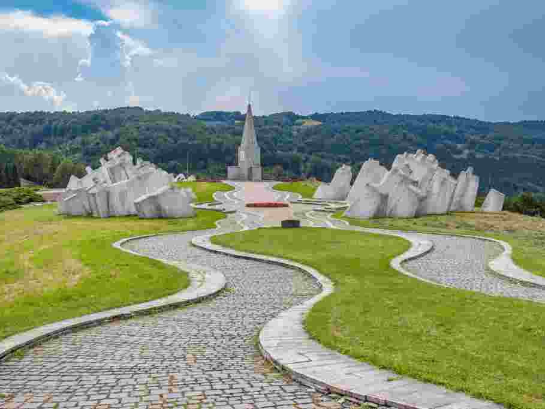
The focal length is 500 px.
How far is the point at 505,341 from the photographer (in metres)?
7.59

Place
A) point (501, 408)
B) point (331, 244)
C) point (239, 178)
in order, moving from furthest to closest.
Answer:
point (239, 178), point (331, 244), point (501, 408)

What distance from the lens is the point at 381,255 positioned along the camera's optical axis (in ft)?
58.0

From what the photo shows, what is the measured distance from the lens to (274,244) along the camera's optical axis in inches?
782

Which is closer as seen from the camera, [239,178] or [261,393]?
[261,393]

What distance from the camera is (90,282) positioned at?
44.5 ft

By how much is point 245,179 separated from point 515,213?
120 ft

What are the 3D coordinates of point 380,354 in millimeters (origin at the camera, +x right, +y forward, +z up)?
(1486, 6841, -2067)

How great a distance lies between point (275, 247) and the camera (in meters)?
19.3

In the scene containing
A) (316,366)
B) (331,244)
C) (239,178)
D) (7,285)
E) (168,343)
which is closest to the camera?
(316,366)

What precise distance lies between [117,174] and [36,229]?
1019cm

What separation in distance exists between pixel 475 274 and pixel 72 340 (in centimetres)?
1184

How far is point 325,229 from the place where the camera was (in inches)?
951

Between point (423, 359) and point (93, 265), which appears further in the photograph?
point (93, 265)

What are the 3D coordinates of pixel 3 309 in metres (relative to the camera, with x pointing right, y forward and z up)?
(-5.95, 11.20, -2.33)

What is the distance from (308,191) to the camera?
177ft

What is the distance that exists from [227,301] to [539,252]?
1464cm

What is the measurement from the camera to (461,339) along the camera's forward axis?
767 centimetres

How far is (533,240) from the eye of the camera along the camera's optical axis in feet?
81.9

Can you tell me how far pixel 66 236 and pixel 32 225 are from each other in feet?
23.4

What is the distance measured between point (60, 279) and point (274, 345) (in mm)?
9428

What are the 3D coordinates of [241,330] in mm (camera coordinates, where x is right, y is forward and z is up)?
(-566, 9108, -2299)
